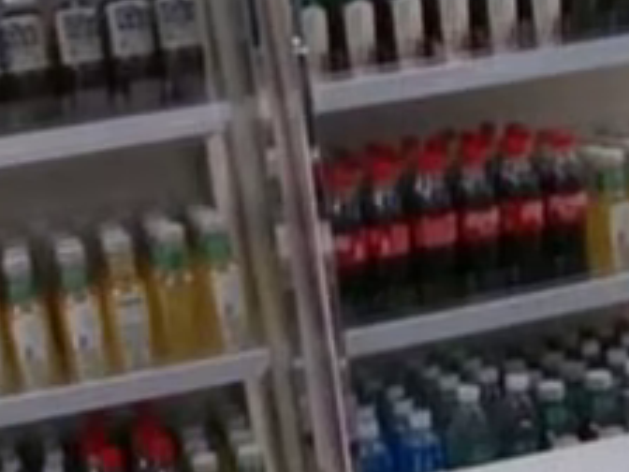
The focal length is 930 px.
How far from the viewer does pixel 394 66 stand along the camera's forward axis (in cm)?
143.1

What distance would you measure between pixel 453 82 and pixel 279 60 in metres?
0.33

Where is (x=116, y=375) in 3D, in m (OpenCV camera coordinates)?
(-0.283, 0.198, 1.287)

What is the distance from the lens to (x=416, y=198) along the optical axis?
1.43 metres

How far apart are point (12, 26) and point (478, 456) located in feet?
3.07

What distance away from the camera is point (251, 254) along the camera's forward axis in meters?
1.34

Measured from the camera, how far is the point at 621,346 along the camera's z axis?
1664 millimetres

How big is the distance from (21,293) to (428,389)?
67.5cm

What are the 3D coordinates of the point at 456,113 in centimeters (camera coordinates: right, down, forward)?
(24.7, -21.9, 177.5)

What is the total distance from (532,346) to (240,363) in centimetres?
62.9

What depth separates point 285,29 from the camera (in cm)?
120.6

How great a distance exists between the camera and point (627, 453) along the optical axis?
2.187 ft

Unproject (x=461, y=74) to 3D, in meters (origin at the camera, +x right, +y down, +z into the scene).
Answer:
(0.205, -0.233, 1.424)

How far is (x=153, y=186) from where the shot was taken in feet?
5.29

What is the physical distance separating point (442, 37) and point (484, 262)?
340 millimetres

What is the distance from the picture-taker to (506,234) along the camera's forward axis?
4.822 ft

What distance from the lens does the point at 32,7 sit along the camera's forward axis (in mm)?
1268

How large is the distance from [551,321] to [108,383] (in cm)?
85.1
